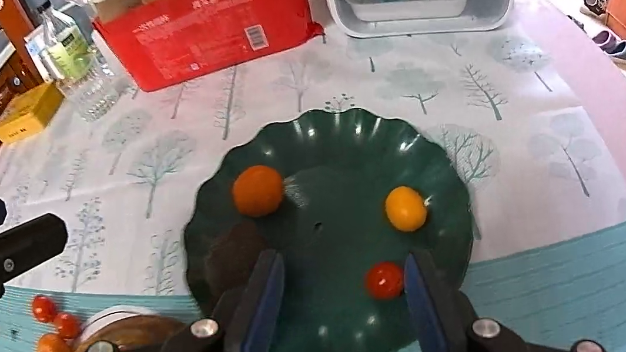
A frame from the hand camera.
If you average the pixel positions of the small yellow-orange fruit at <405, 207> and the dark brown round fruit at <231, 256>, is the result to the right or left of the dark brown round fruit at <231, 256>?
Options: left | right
right
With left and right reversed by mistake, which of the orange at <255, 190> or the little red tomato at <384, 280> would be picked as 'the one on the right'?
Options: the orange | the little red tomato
the orange
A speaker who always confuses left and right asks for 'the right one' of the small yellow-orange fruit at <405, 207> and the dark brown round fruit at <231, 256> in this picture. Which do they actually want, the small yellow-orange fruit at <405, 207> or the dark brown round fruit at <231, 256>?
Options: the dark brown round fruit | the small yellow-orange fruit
the dark brown round fruit
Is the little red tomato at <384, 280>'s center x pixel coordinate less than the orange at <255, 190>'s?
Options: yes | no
no
